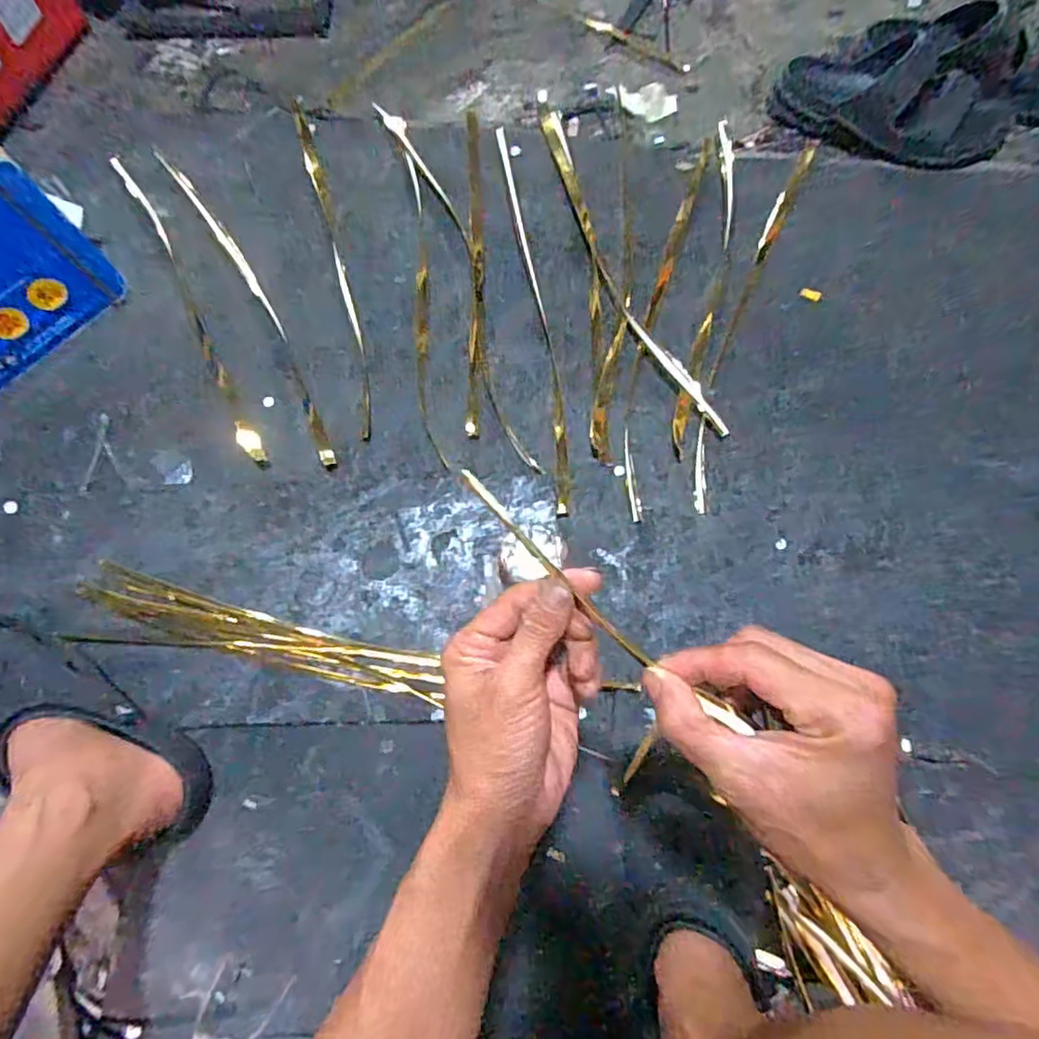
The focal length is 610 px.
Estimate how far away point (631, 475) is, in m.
0.64
